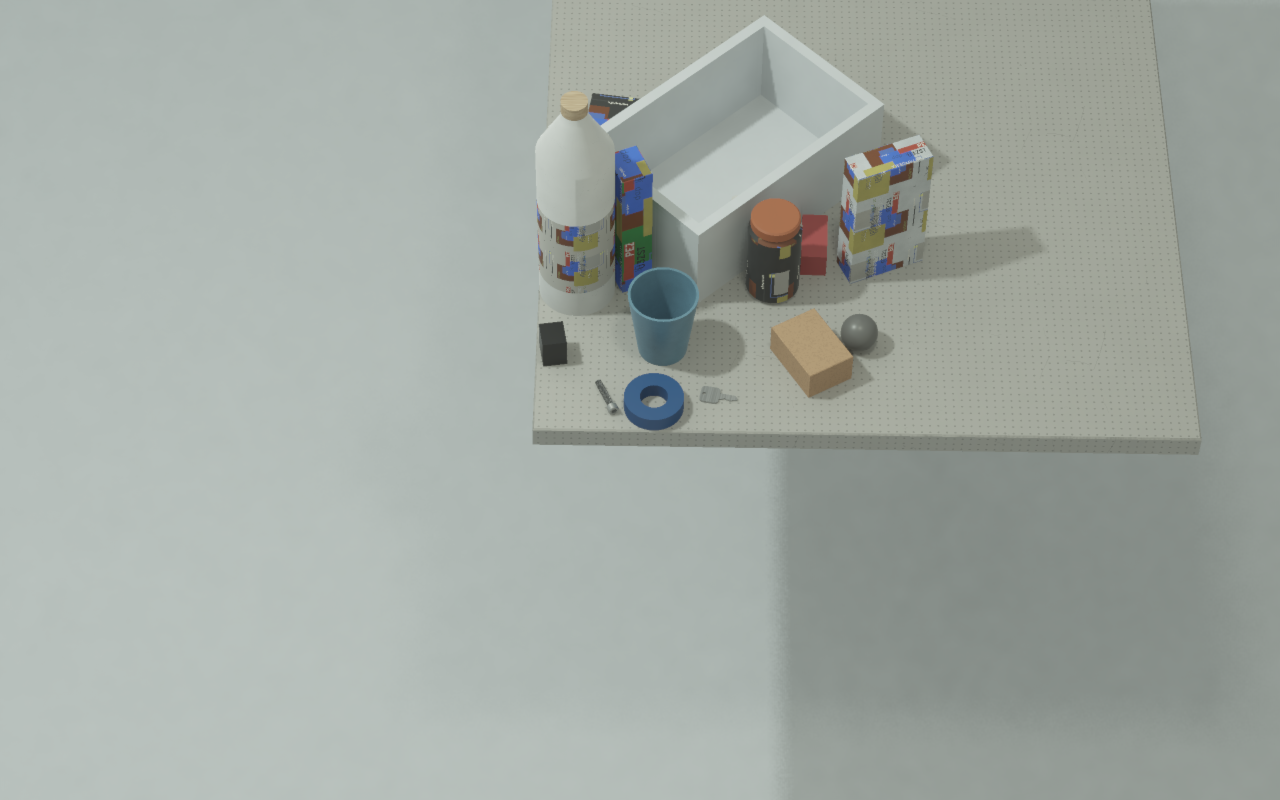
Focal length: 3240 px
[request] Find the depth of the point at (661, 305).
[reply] 3.70 m
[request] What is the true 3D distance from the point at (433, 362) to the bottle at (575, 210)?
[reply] 1.09 m
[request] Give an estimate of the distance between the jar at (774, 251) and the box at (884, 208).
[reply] 0.14 m
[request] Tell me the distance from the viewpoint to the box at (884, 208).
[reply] 3.69 m
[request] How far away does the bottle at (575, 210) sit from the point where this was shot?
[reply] 3.59 m
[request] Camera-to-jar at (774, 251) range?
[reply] 3.67 m
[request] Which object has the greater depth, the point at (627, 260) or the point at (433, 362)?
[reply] The point at (433, 362)
